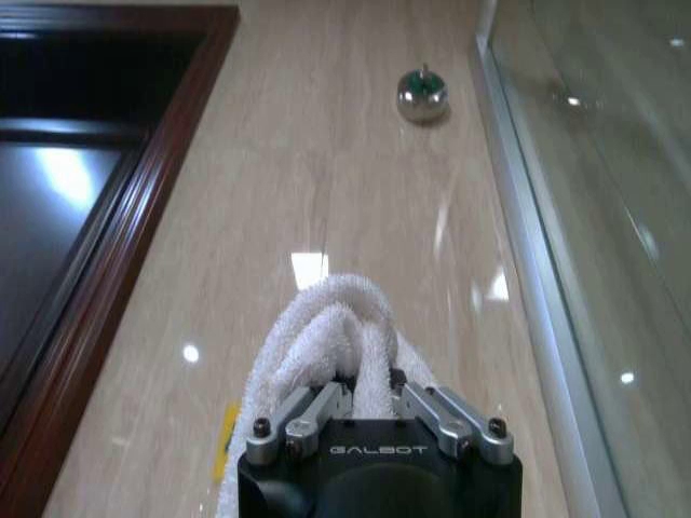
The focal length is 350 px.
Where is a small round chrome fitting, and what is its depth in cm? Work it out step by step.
Location: (423, 96)
Edge pixels: (398, 96), (447, 90)
Size in pixels = √((447 - 398)² + (96 - 90)²) = 49 px
Actual size ≈ 9.0 cm
Depth = focal length × actual size / size in pixels = 350 × 9.0 / 49 = 64.3 cm
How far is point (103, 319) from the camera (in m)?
0.434
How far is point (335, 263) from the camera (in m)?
0.485
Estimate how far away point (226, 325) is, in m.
0.444
